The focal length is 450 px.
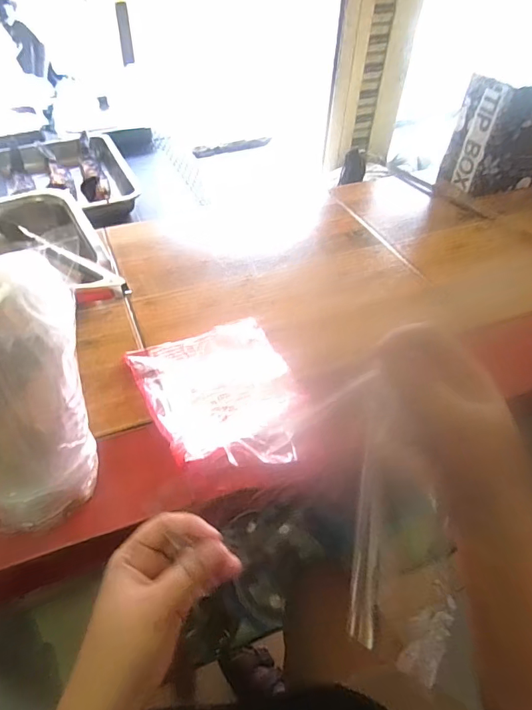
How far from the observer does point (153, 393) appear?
45.5 centimetres

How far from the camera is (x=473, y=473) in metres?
0.261

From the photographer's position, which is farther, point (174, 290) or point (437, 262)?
point (437, 262)

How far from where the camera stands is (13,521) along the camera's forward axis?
1.134 feet

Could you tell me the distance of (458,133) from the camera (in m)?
0.856

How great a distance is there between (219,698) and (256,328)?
35.06 inches

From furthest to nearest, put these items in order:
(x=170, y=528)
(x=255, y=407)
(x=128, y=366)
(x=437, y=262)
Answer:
(x=437, y=262) > (x=128, y=366) > (x=255, y=407) > (x=170, y=528)

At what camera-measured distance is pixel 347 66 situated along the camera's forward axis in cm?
153.4

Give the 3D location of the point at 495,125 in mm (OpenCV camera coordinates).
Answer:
(376, -380, 784)

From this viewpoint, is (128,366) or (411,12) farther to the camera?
(411,12)

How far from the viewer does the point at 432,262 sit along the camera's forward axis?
0.759 metres

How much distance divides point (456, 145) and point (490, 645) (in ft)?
2.741

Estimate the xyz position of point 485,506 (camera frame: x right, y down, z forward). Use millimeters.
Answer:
(122, 86, 263)

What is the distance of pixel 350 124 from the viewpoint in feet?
5.412

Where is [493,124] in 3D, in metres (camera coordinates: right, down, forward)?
(0.374, -0.382, 0.785)

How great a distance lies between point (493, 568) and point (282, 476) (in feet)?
0.582

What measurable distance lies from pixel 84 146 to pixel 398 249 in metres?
0.907

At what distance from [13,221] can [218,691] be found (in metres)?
1.029

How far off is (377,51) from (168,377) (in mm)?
1602

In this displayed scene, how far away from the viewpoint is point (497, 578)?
27.6 cm

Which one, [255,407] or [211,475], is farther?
[255,407]

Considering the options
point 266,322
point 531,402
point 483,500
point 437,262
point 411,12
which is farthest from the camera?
point 411,12

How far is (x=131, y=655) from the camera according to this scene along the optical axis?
250mm
